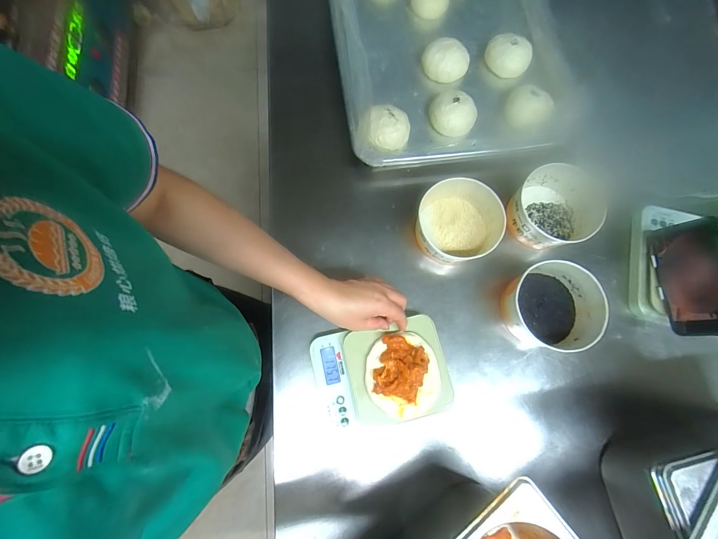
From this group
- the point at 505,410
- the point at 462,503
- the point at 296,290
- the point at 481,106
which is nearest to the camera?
the point at 296,290

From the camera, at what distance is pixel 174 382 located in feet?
0.69

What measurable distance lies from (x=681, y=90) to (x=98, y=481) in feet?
2.90

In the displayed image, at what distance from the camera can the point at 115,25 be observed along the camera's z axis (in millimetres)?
1352

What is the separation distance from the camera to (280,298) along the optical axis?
1.666 feet

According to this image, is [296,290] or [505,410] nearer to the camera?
[296,290]

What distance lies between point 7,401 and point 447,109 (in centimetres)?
61.2

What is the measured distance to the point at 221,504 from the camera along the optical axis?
1.10 meters

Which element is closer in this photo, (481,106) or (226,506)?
(481,106)

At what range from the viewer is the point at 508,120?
0.59 metres

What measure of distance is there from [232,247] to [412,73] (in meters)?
0.49

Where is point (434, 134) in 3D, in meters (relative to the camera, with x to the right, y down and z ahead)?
(0.137, -0.246, 0.576)

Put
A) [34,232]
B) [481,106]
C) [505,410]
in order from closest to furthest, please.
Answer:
[34,232] < [505,410] < [481,106]

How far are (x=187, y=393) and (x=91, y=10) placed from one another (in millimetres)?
1835

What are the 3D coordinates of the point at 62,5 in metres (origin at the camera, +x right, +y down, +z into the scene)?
(-1.058, -0.943, 1.129)

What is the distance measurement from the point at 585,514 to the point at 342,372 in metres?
0.39

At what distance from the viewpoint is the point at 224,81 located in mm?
1595

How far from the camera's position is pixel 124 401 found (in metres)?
0.17

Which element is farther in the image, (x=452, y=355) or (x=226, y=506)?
(x=226, y=506)

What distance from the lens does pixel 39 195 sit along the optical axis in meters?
0.17

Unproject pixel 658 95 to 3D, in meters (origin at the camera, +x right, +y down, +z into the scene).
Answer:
(0.507, -0.294, 0.536)

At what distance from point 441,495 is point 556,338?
0.29 metres

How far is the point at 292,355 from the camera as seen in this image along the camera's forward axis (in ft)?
1.59
